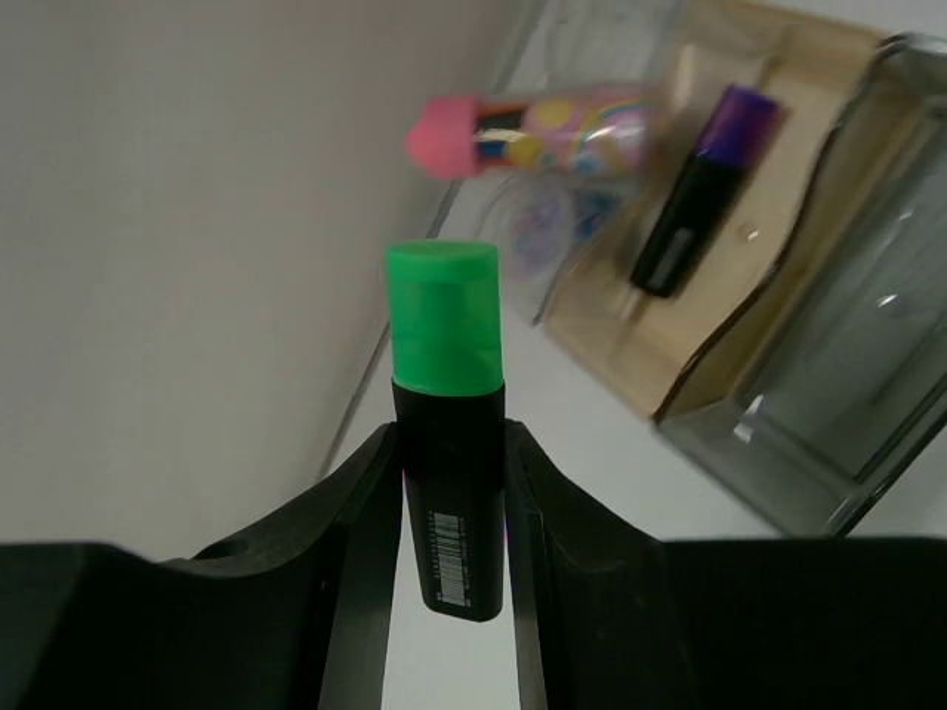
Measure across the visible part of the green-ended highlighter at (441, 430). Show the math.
True size: about 2.4 cm
Endpoints: (399, 433), (504, 428)
Apparent size = sqrt((504 - 399)^2 + (433 - 428)^2) = 105 px
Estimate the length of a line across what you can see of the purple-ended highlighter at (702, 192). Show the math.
True size: about 2.8 cm
Endpoints: (678, 179), (729, 208)
Apparent size = sqrt((729 - 678)^2 + (208 - 179)^2) = 59 px
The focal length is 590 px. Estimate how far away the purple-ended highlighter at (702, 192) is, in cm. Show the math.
Distance = focal length * true size / apparent size = 590 * 2.8 / 59 = 28.0 cm
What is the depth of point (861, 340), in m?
0.244
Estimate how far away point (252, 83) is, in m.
0.339
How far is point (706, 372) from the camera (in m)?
0.262
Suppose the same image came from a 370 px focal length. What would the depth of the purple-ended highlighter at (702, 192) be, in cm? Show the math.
Distance = focal length * true size / apparent size = 370 * 2.8 / 59 = 17.6 cm
